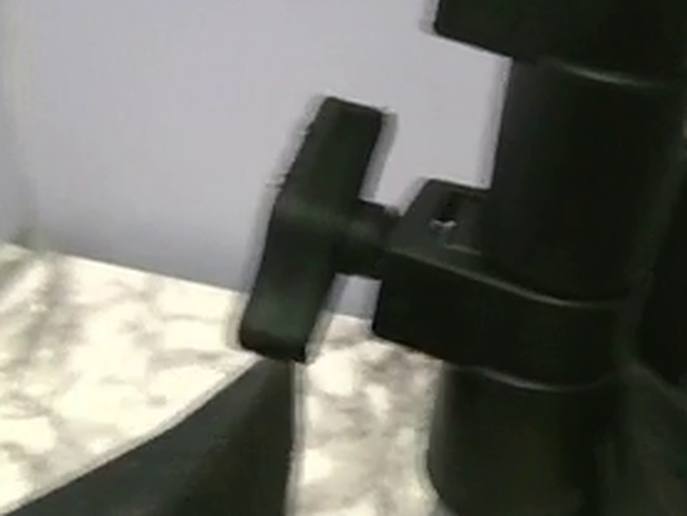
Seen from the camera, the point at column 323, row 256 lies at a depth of 11.9 cm.
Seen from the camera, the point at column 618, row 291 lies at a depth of 10.9 cm.
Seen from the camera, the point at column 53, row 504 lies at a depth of 9.3 cm.
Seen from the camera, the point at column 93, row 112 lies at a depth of 82.2 cm.
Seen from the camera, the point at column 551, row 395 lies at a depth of 11.4 cm.
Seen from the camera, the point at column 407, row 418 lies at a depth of 71.6 cm.
